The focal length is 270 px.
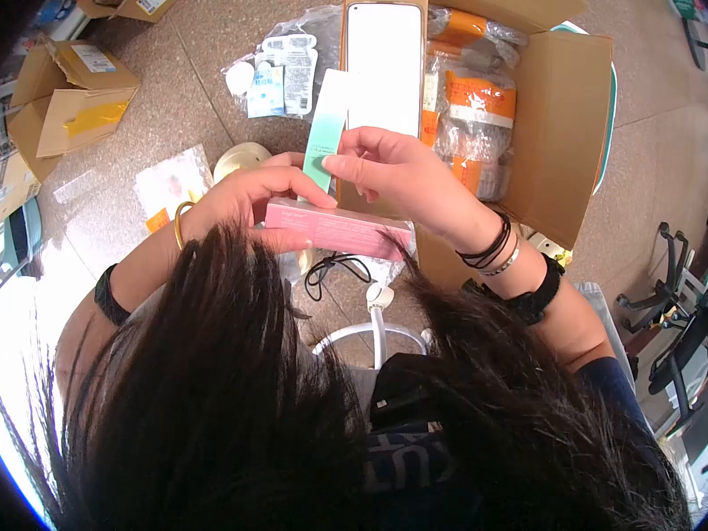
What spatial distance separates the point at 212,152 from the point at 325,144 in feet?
1.085

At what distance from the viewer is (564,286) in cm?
18.7

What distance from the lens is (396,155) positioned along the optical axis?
18.5 cm

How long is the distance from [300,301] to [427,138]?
42.8cm

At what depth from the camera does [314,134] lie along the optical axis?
179 mm

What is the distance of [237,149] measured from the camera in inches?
14.24

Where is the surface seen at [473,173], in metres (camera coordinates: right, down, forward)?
(0.168, -0.131, 0.346)

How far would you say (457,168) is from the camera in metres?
0.339

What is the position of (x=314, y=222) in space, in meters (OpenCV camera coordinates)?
(-0.028, -0.030, 0.189)

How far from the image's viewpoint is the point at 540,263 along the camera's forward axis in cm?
19.2

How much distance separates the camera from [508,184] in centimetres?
33.5

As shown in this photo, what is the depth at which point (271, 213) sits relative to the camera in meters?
0.184

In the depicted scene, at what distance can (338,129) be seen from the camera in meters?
0.181

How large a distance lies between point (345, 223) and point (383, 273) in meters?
0.366

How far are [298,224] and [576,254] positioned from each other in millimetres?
821

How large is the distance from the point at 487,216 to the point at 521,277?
63 mm

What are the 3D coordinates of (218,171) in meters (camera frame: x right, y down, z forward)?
(-0.212, -0.144, 0.367)
